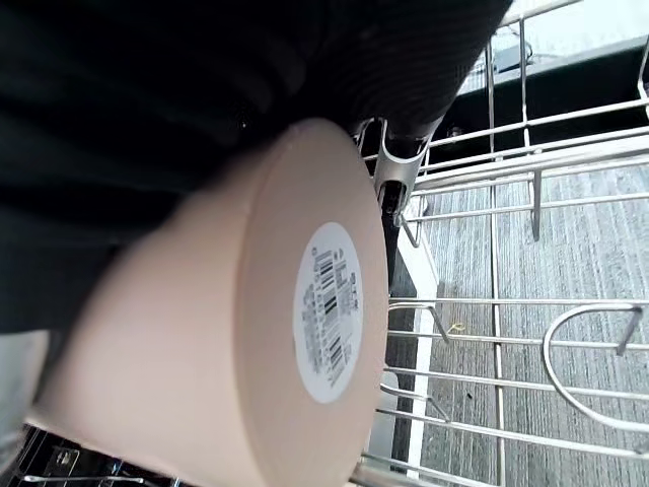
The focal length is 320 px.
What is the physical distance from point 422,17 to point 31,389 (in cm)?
9.8

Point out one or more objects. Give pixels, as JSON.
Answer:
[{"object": "round sticker", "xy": [331, 311]}]

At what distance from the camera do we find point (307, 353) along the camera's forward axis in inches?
3.40

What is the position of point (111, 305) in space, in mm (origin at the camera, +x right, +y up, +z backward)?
(-36, -8, -58)

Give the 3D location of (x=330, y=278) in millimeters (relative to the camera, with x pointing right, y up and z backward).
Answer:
(6, -5, -91)

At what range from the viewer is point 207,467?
0.208ft

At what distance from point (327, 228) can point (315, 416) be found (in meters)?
0.051

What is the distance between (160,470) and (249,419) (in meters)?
0.026

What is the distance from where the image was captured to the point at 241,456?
0.200 feet

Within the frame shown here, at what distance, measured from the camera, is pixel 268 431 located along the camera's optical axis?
0.066m

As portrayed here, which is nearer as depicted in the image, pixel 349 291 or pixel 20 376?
pixel 20 376

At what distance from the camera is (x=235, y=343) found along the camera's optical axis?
0.065m

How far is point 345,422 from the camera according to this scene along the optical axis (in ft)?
0.329

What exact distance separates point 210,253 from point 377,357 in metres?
0.078

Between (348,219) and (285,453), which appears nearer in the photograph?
(285,453)

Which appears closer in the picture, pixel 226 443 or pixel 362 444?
pixel 226 443

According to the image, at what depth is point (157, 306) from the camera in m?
0.060

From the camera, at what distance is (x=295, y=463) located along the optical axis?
0.248 feet
